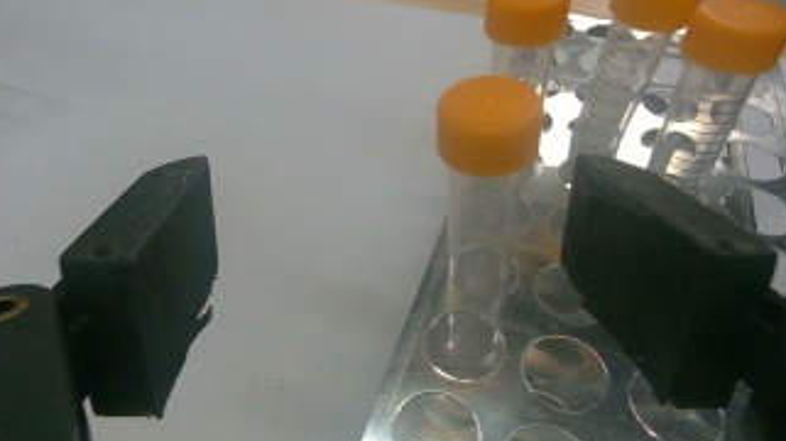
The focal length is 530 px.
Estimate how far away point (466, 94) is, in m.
0.107
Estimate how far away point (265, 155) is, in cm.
29.4
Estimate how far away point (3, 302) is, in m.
0.069
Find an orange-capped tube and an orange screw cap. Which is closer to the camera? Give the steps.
Orange-capped tube: at (490, 106), depth ≈ 10.3 cm
Orange screw cap: at (527, 1), depth ≈ 13.1 cm
Depths: 10.3 < 13.1
Closer to the camera: orange-capped tube
